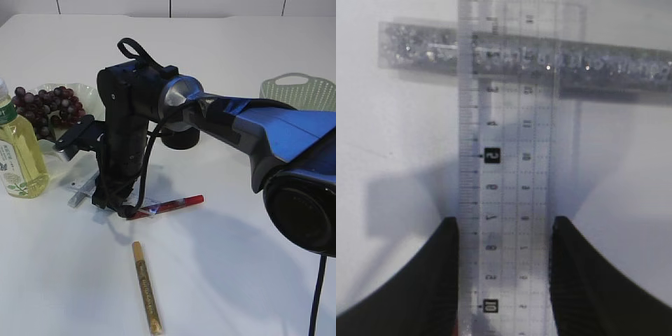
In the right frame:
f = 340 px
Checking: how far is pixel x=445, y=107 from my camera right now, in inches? About 4.6 inches.
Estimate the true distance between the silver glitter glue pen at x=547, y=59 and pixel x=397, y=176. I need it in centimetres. About 6.4 centimetres.
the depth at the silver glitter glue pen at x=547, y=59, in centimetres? About 10.2 centimetres.
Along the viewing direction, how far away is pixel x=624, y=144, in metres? About 0.120 metres.
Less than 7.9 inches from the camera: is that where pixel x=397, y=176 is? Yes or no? Yes.
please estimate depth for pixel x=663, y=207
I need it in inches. About 4.9 inches.
